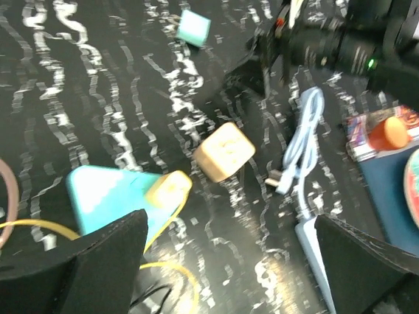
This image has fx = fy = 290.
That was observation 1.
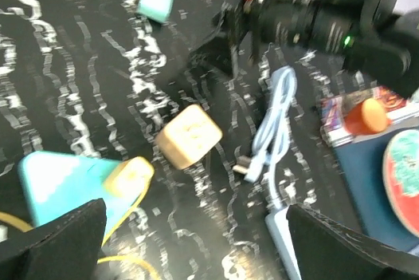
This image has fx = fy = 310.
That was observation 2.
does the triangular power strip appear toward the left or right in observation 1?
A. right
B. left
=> B
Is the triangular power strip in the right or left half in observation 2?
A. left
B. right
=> A
